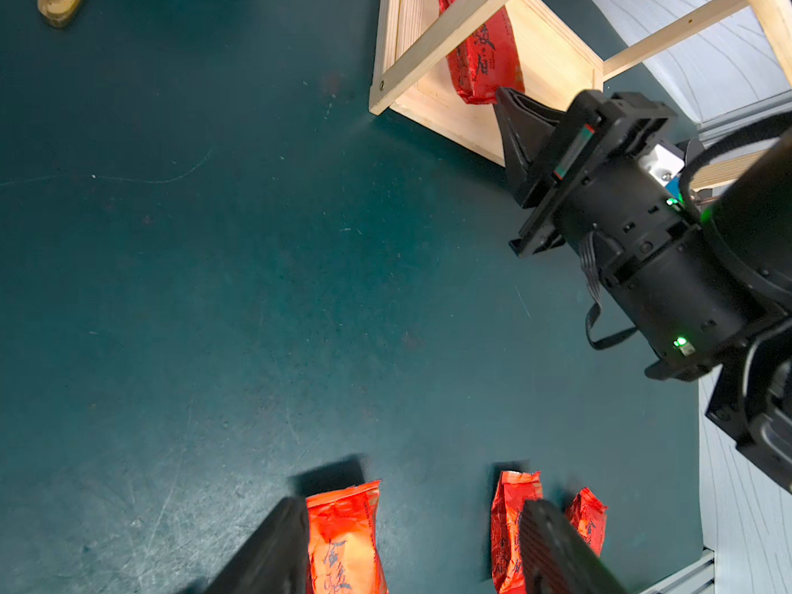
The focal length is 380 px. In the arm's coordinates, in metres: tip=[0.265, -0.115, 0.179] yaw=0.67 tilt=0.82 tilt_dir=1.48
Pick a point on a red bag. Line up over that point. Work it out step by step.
Red bag: at (586, 514)
Spot straight below the gripper: (249, 416)
Gap right in the picture ≈ 0.327 m
Gap up in the picture ≈ -0.125 m
Picture right, in the arm's axes = (cos(yaw), sin(yaw)) = (cos(0.67), sin(0.67)) = (0.784, 0.621)
Picture up, in the arm's axes = (-sin(yaw), cos(yaw)) = (-0.621, 0.784)
Move = gap right * picture right + gap up * picture up = 0.327 * (0.784, 0.621) + (-0.125) * (-0.621, 0.784) = (0.334, 0.105) m
Target = tip + move = (0.265, -0.115) + (0.334, 0.105) = (0.599, -0.010) m
Length of the move = sqrt(0.334^2 + 0.105^2) = 0.350 m
Lined up to begin with (within 0.02 m)? 0.350 >= 0.02, so no
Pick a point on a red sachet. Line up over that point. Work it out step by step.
Red sachet: at (518, 485)
Spot straight below the gripper: (249, 416)
Gap right in the picture ≈ 0.233 m
Gap up in the picture ≈ -0.083 m
Picture right, in the arm's axes = (cos(yaw), sin(yaw)) = (cos(0.67), sin(0.67)) = (0.784, 0.621)
Picture up, in the arm's axes = (-sin(yaw), cos(yaw)) = (-0.621, 0.784)
Move = gap right * picture right + gap up * picture up = 0.233 * (0.784, 0.621) + (-0.083) * (-0.621, 0.784) = (0.234, 0.080) m
Target = tip + move = (0.265, -0.115) + (0.234, 0.080) = (0.499, -0.035) m
Length of the move = sqrt(0.234^2 + 0.080^2) = 0.247 m
Lined up to begin with (within 0.02 m)? 0.247 >= 0.02, so no
